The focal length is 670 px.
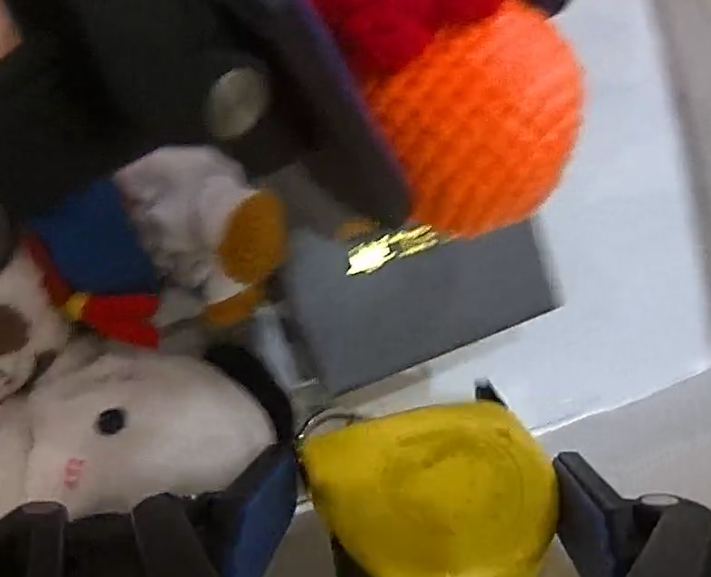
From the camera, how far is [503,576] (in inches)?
4.53

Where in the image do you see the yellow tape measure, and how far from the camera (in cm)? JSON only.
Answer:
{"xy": [436, 511], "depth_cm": 12.0}

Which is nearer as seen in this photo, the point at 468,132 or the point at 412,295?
the point at 468,132

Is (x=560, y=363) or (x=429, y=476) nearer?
(x=429, y=476)

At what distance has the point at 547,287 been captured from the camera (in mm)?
207

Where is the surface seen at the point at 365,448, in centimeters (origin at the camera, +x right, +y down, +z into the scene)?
(0.2, 3.2, 13.3)

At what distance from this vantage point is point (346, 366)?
0.643ft

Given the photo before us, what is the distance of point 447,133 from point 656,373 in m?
0.162

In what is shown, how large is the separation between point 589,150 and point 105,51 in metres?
0.189

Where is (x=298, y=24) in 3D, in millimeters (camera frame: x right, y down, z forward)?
(-8, -33, 80)

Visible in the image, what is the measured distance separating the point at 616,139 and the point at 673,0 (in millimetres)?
59

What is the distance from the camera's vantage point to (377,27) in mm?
102

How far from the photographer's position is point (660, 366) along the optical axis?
230 millimetres

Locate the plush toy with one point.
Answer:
[92, 430]

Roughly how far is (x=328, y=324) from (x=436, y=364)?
0.139 ft

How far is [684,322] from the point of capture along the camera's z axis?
9.07 inches

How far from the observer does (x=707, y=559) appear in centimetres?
7.7

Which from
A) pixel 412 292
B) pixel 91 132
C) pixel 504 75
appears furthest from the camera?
pixel 412 292

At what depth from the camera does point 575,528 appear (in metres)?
0.113
